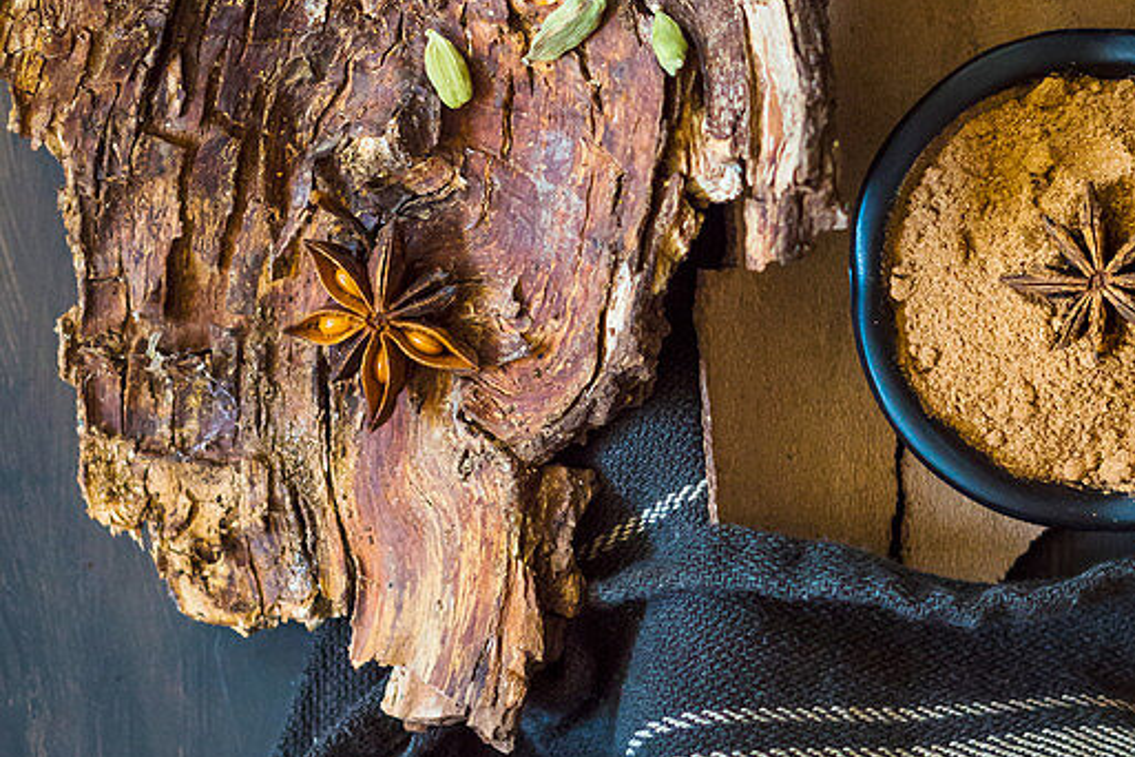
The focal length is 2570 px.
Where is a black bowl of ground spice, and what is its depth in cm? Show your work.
Position in the image: (1096, 280)
Edge pixels: (1085, 36), (1109, 527)
Apparent span = √((1109 − 1085)² + (527 − 36)²) = 492 px
Actual span ≈ 8.8 cm
Depth = focal length × actual span / apparent span = 2570 × 8.8 / 492 = 46.0 cm
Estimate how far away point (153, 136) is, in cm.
45.0
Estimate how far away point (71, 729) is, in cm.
49.5
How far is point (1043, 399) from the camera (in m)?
0.459
